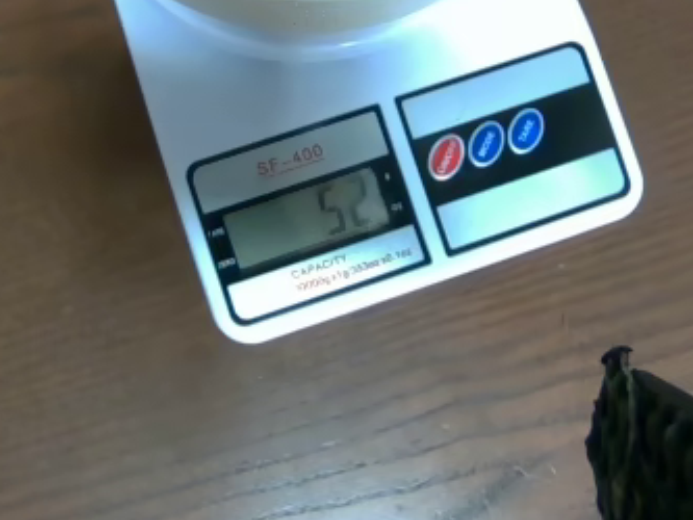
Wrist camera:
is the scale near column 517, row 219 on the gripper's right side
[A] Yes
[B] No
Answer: A
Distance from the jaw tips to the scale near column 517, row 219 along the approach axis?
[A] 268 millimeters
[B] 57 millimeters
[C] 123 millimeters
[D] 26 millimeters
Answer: C
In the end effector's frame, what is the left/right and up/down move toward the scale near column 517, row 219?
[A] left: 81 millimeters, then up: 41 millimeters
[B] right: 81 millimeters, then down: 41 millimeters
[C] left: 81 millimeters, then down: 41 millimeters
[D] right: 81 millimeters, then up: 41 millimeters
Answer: B
